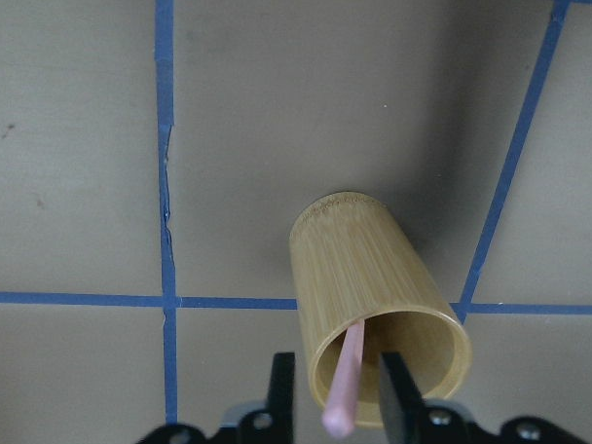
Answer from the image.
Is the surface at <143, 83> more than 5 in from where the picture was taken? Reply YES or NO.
YES

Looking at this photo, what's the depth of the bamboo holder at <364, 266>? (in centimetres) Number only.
23.6

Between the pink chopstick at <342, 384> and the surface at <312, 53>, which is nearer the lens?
pink chopstick at <342, 384>

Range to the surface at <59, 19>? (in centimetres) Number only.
25.2

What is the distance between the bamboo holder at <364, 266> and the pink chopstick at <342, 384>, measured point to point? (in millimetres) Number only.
98

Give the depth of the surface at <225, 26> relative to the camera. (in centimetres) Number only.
26.1

